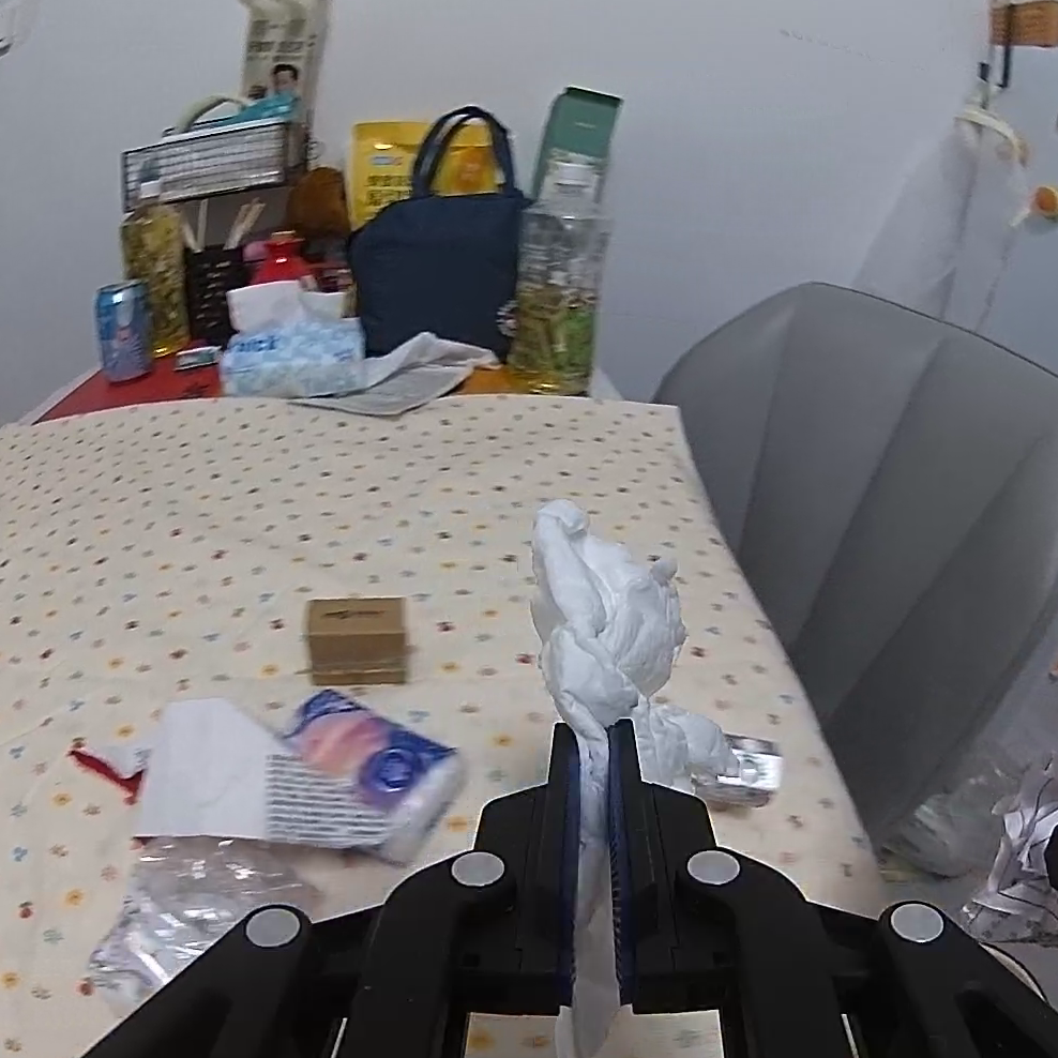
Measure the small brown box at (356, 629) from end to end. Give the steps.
Actual span ≈ 4.0 cm
Opposite edges: (355, 597), (359, 685)
Apparent span = √((359 − 355)² + (685 − 597)²) = 88 px
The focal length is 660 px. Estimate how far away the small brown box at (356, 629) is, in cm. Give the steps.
Depth = focal length × actual span ÷ apparent span = 660 × 4.0 ÷ 88 = 30.0 cm
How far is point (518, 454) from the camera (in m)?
0.503
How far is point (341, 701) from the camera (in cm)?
25.2
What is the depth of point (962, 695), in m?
0.471
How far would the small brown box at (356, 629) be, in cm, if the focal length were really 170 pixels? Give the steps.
Depth = focal length × actual span ÷ apparent span = 170 × 4.0 ÷ 88 = 7.7 cm
